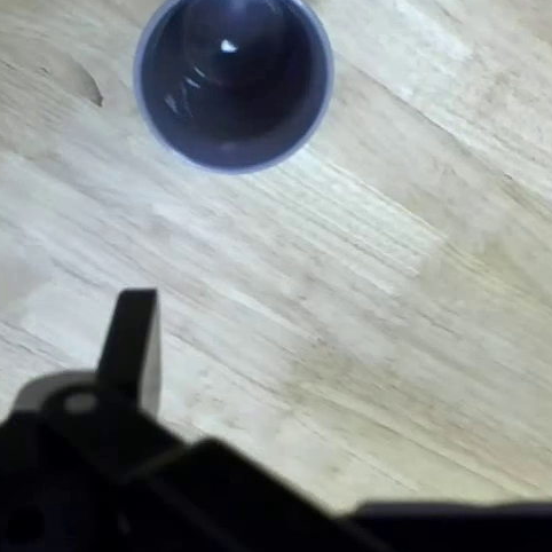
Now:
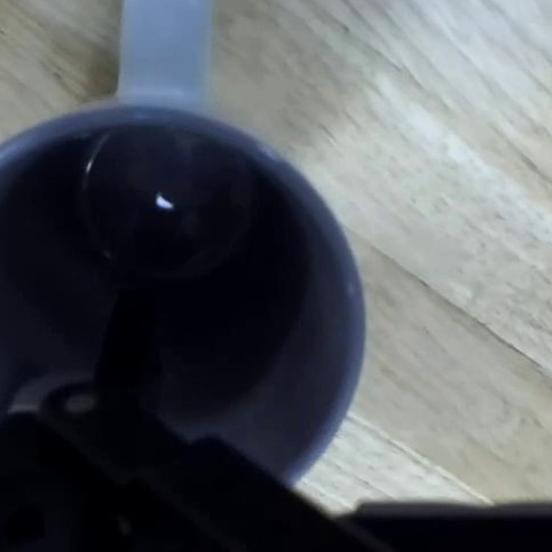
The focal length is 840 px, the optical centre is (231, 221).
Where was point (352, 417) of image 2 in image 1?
[339, 169]
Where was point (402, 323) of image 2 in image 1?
[371, 111]
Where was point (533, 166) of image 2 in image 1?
[447, 13]
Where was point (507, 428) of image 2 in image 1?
[436, 176]
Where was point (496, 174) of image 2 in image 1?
[425, 19]
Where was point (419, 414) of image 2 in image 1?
[383, 168]
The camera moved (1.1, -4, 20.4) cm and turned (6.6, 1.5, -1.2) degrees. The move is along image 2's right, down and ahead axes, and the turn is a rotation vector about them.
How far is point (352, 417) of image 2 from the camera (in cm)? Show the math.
Match in image 1: (339, 169)
Lens distortion: small
Corrected for the turn = (339, 169) rotated by (-6.6, -1.5, 1.2) degrees = (317, 268)
Disparity in y = 268 - 417 = -149 px
Pixels from centre = 268 - 221 = 47 px
Depth = (focal length × move down - pixels from centre × move ahead) / disparity = (840 × (-4) - 47 × 20.4) / (-149) = (-3360 - 958.8) / (-149) = -4318.8 / (-149) = 29.0 cm
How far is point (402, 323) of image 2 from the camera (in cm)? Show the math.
Match in image 1: (371, 111)
Lens distortion: small
Corrected for the turn = (371, 111) rotated by (-6.6, -1.5, 1.2) degrees = (349, 211)
Disparity in y = 211 - 323 = -112 px
Pixels from centre = 211 - 221 = -10 px
Depth = (focal length × move down - pixels from centre × move ahead) / disparity = (840 × (-4) - (-10) × 20.4) / (-112) = (-3360 - (-204)) / (-112) = -3156 / (-112) = 28.2 cm
